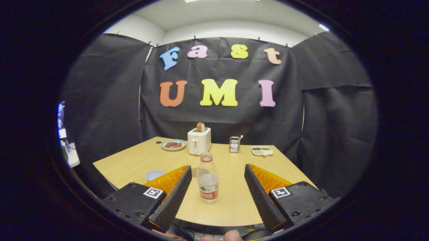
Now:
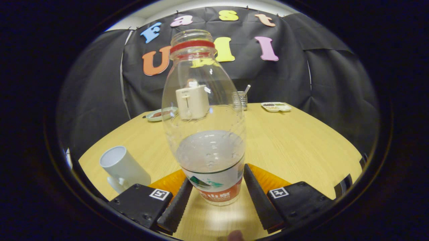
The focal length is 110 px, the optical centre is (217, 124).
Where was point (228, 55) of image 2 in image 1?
[232, 100]
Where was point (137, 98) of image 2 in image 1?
[151, 122]
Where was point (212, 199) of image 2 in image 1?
[205, 201]
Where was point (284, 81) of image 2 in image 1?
[277, 125]
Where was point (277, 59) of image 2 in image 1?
[273, 104]
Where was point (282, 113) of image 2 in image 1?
[264, 157]
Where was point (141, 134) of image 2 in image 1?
[159, 160]
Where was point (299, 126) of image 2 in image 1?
[271, 169]
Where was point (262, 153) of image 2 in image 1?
[236, 185]
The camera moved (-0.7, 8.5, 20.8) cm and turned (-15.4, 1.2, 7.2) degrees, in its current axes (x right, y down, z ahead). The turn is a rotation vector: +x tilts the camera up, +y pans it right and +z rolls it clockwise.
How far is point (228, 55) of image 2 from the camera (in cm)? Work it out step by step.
Match in image 1: (232, 100)
Lens distortion: too large to triangulate
Depth ≈ 67.4 cm
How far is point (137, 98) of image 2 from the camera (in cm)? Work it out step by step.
Match in image 1: (151, 122)
Lens distortion: too large to triangulate
Depth ≈ 88.3 cm
